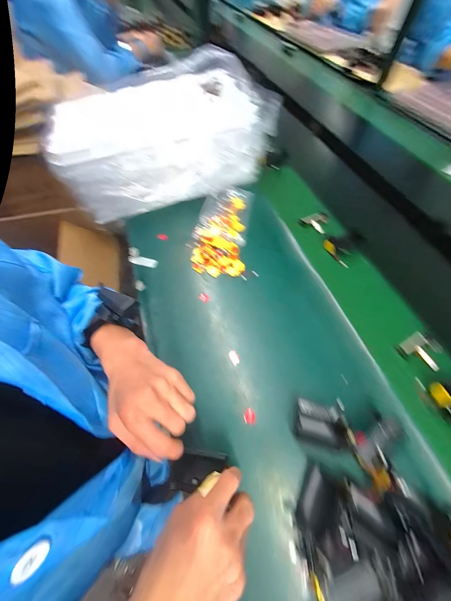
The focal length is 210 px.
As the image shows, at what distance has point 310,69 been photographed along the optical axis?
1.044m

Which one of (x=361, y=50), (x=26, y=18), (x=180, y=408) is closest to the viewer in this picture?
(x=180, y=408)

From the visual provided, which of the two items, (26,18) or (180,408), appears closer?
(180,408)

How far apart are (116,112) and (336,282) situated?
67.3cm

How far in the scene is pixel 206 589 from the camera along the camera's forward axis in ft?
0.557

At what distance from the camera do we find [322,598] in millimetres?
218

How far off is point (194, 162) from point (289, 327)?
425 mm

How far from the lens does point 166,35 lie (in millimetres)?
1241

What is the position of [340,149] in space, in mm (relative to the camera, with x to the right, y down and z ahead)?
(373, -489, 694)

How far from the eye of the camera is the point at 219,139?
0.470 m

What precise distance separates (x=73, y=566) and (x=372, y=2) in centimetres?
226.8

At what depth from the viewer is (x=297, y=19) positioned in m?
1.265

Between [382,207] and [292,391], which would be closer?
[292,391]

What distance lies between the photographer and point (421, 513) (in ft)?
0.829

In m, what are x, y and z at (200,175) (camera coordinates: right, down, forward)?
(-0.060, -0.302, 0.518)

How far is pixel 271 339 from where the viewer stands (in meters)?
0.458

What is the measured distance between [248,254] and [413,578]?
1.595 feet

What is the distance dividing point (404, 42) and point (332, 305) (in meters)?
1.449

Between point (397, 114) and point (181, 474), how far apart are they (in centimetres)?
120.1

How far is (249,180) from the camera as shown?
0.579 m

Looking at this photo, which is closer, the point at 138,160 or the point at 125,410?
the point at 125,410

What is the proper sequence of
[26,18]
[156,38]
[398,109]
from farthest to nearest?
[156,38], [26,18], [398,109]

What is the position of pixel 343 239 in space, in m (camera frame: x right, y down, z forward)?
(0.273, -0.142, 0.494)
